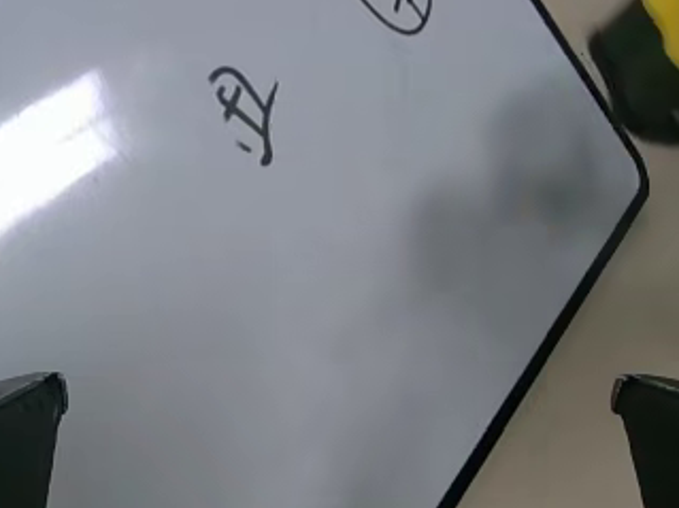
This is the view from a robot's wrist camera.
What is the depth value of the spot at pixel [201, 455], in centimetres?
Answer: It's 17.3 centimetres away.
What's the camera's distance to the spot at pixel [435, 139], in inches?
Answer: 10.0 inches, roughly.
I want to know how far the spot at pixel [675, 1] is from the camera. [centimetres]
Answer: 20.2 centimetres from the camera.
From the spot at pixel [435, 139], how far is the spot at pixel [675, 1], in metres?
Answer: I'd say 0.075 metres.
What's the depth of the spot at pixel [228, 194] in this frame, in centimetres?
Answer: Maybe 19.9 centimetres.
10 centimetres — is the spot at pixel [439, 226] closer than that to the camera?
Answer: nope
